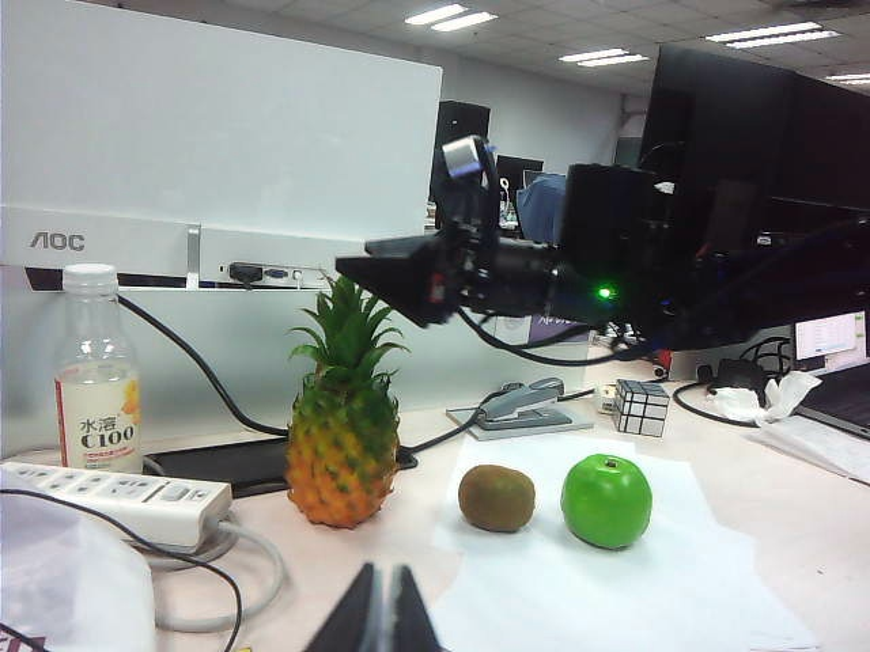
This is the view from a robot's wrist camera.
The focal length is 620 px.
Q1. With sorted(objs, key=lambda o: o.x), would the apple at (605, 489) appear before or after a detection at the image's centre column?
A1. after

Q2. If I exchange the positions of the pineapple at (343, 447) and the kiwi at (496, 495), which way does the kiwi at (496, 495) travel in this photo, right or left?
A2. left

Q3. If y grows downward from the top of the photo, does the bottle at (95, 372) have a bigger y than the kiwi at (496, 495)?
A3. no

Q4. Which border of the frame, right or left, lies furthest from the apple at (605, 489)?
A4. left

Q5. Is the bottle at (95, 372)'s pixel x-coordinate greater than half the image width?
A5. no

Q6. Does nudging the kiwi at (496, 495) toward the left edge of the picture mean closing in on the power strip at (173, 512) sideways?
A6. yes

